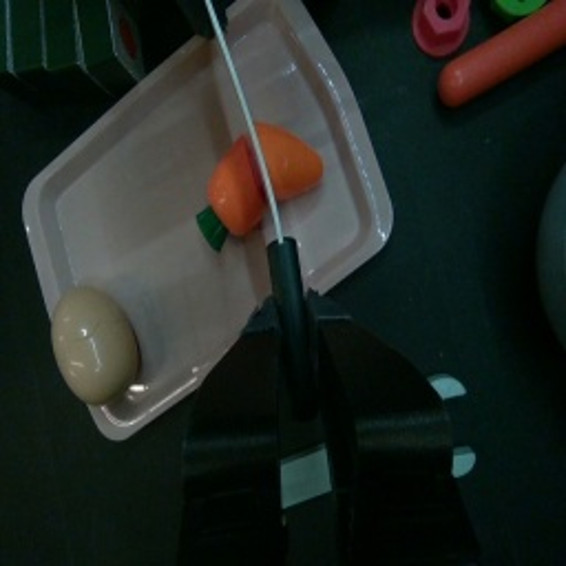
(1) Give the pixel coordinates of the knife.
Solution: <286, 275>
(2) depth of the surface at <469, 460>
Tell me briefly.
Solution: Looks like 19.8cm.
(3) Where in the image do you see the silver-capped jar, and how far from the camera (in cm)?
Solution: I don't see the silver-capped jar anywhere in the frame.
